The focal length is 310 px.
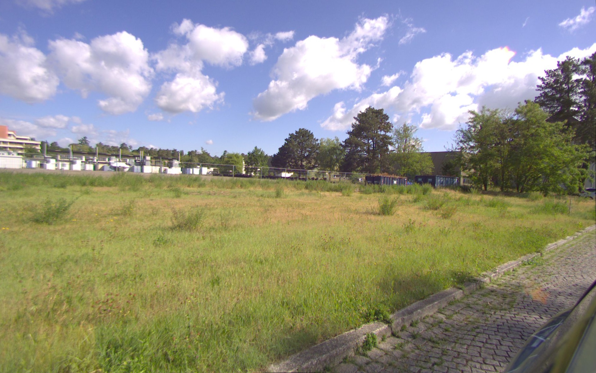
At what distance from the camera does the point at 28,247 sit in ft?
17.7

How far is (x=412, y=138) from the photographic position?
69.6 m

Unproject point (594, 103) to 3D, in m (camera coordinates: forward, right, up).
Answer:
(45.13, 44.07, 11.24)

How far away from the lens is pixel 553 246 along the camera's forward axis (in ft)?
24.5

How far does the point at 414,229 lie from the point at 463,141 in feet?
113

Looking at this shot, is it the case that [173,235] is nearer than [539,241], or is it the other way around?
[173,235]

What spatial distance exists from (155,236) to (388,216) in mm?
8232

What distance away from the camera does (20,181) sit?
16.2 m

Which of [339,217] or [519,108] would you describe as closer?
[339,217]

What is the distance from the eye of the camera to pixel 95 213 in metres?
9.41

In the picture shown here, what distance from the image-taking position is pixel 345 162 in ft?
244

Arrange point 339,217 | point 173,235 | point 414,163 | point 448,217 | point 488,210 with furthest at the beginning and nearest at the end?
point 414,163 → point 488,210 → point 448,217 → point 339,217 → point 173,235

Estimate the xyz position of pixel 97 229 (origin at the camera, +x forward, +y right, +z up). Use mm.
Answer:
(7076, -4526, -1020)

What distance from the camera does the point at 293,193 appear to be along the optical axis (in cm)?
2173

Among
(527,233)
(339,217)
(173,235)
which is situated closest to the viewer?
(173,235)

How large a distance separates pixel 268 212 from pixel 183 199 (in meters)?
5.03

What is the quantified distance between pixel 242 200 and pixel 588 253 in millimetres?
12199

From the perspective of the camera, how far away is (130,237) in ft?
21.8

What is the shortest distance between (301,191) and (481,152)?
97.1 feet

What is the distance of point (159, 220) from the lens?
342 inches

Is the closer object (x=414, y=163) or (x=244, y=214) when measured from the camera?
(x=244, y=214)

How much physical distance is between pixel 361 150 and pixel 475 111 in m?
39.8

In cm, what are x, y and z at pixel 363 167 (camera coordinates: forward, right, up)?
(7044, 1584, 339)
